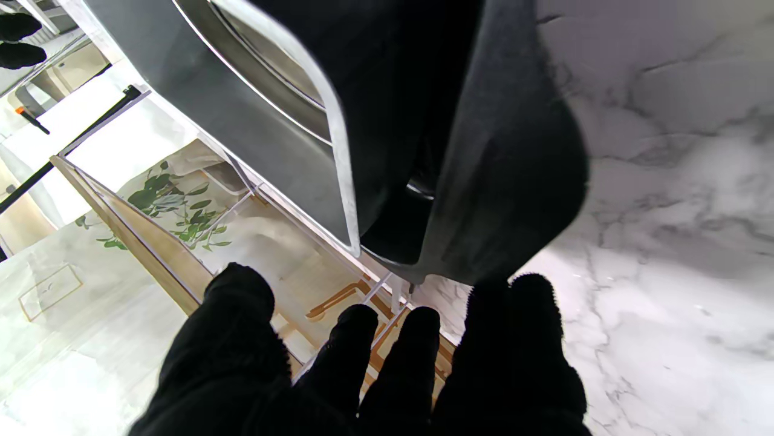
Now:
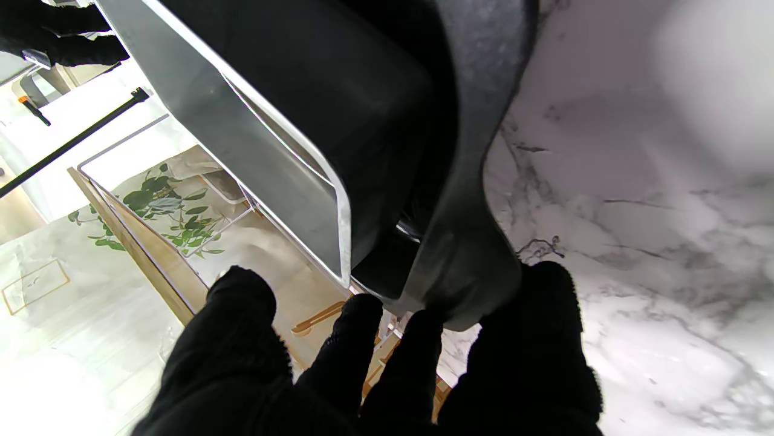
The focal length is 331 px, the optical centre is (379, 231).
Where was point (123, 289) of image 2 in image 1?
[135, 288]
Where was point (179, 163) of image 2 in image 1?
[179, 159]
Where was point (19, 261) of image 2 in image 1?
[32, 269]
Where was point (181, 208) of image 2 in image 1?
[184, 203]
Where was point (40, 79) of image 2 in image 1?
[34, 88]
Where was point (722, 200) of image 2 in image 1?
out of view
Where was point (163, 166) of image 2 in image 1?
[163, 163]
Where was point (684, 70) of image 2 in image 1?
out of view
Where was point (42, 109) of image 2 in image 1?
[39, 118]
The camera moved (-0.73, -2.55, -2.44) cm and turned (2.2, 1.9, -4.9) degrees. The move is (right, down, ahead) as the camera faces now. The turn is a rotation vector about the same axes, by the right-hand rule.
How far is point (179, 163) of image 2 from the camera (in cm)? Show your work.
Same point in image 1: (179, 159)
Lens distortion: small
With the camera's turn undone = (179, 159) rotated by (-2.2, -1.9, 4.9) degrees = (172, 153)
Shift in y = 153 - 163 = -10 px
Pixels from centre = 153 - 231 = -78 px
Depth = (focal length * move down - pixels from centre * move ahead) / shift = (331 * (-2.55) - (-78) * (-2.44)) / (-10) = (-844.05 - 190.32) / (-10) = -1034.37 / (-10) = 103.4 cm
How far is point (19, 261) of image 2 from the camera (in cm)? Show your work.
Same point in image 1: (32, 269)
Lens distortion: too large to triangulate
Depth: about 82.3 cm
